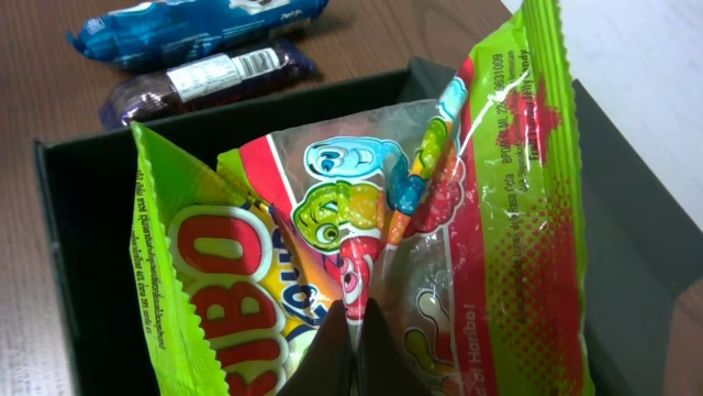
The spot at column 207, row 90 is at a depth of 22.9 centimetres.
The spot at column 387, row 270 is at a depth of 9.7 centimetres.
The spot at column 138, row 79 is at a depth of 22.0 centimetres.
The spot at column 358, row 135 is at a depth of 10.8 centimetres.
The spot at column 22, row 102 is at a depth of 22.5 centimetres.
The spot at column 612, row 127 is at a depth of 33.9 centimetres.
